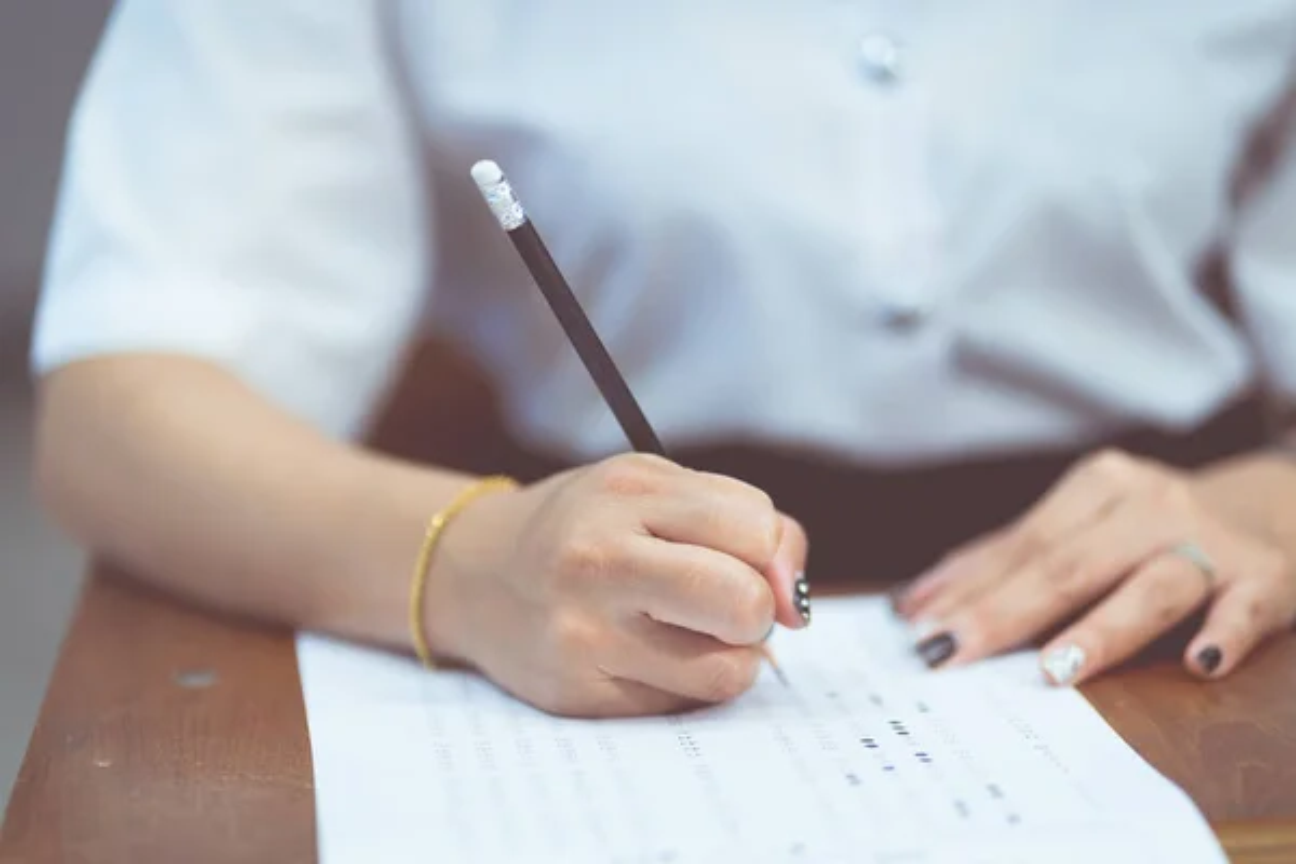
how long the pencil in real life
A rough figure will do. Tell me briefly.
Maybe 7 in.
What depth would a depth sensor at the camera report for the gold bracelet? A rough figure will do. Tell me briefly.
That's 31 in.
